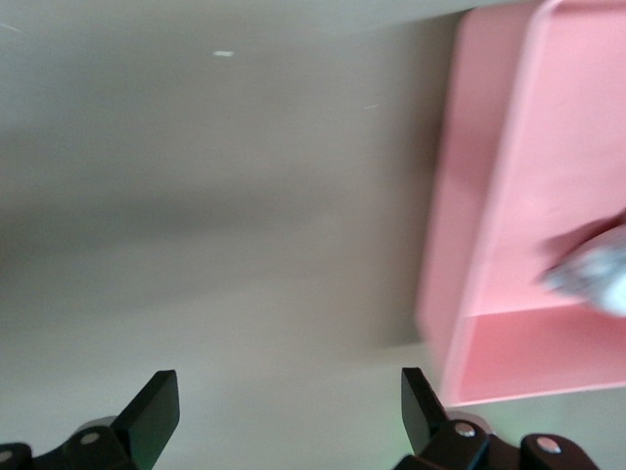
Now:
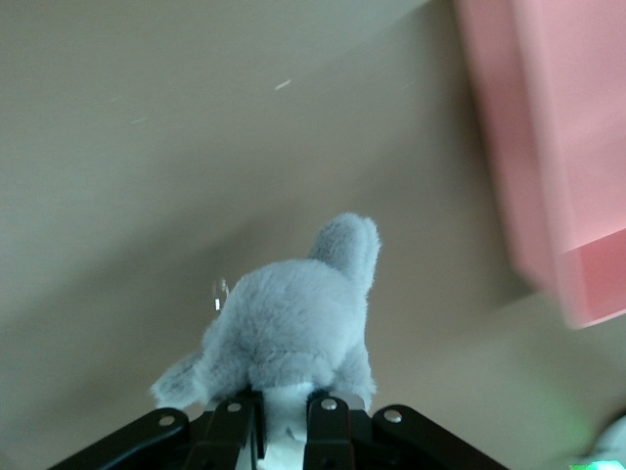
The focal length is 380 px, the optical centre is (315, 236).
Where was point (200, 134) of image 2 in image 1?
[99, 76]
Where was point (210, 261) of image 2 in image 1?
[85, 227]
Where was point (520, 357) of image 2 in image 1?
[391, 391]
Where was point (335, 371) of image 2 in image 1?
moved
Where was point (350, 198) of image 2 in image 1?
[269, 206]
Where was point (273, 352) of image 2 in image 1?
moved
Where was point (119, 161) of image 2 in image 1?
out of view
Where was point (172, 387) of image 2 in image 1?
out of view
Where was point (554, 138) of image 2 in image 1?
[497, 211]
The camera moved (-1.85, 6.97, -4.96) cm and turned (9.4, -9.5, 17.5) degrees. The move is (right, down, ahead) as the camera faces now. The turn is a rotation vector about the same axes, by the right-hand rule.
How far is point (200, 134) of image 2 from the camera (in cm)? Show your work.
In image 1: (99, 76)
Lens distortion: small
Corrected for the turn = (99, 76) rotated by (-9.4, 9.5, -17.5) degrees = (158, 208)
Shift in y = 208 - 134 = 74 px
Pixels from centre = 208 - 236 = -28 px
Depth = (focal length × move down - pixels from centre × move ahead) / shift = (380 × 6.97 - (-28) × (-4.96)) / 74 = (2648.6 - 138.88) / 74 = 2509.72 / 74 = 33.9 cm
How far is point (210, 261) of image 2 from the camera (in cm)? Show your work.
In image 1: (85, 227)
Lens distortion: small
Corrected for the turn = (85, 227) rotated by (-9.4, 9.5, -17.5) degrees = (175, 344)
Shift in y = 344 - 261 = 83 px
Pixels from centre = 344 - 236 = 108 px
Depth = (focal length × move down - pixels from centre × move ahead) / shift = (380 × 6.97 - 108 × (-4.96)) / 83 = (2648.6 - (-535.68)) / 83 = 3184.28 / 83 = 38.4 cm
